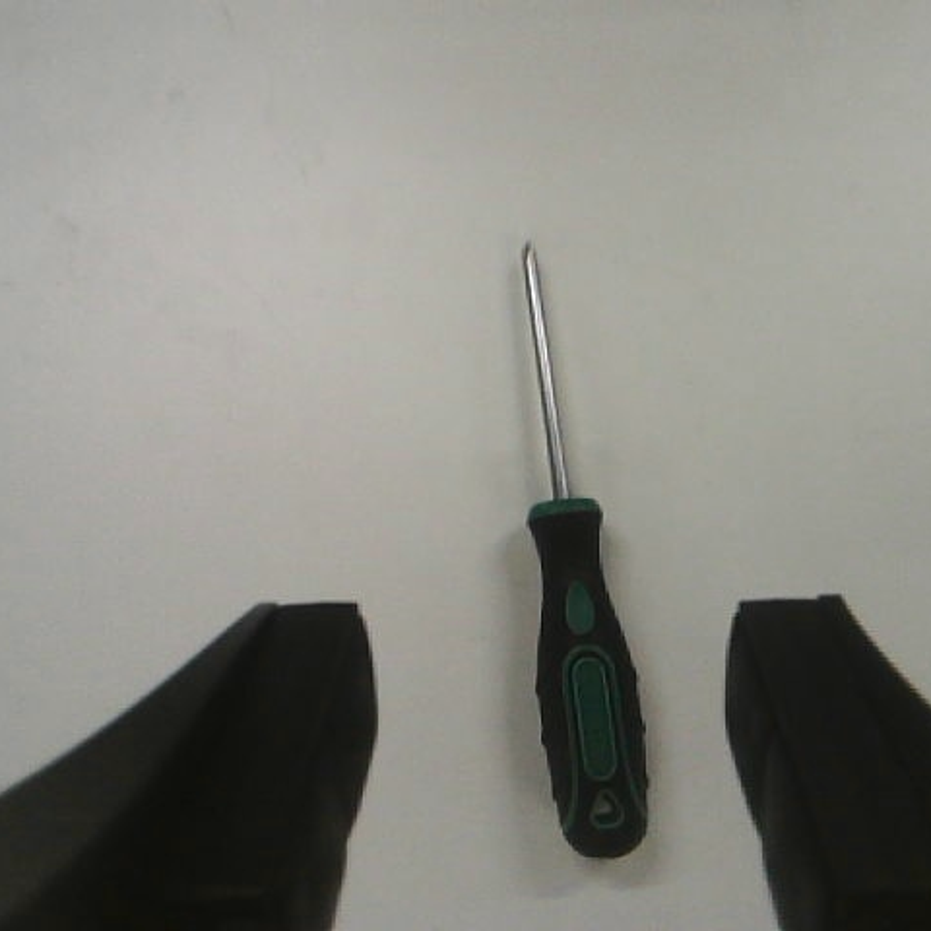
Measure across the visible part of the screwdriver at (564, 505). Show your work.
True size ≈ 20.8 cm
Edges: (534, 250), (607, 857)
Apparent size = √((607 − 534)² + (857 − 250)²) = 611 px
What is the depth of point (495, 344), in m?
0.352
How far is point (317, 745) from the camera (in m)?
0.088
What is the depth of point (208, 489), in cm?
33.6
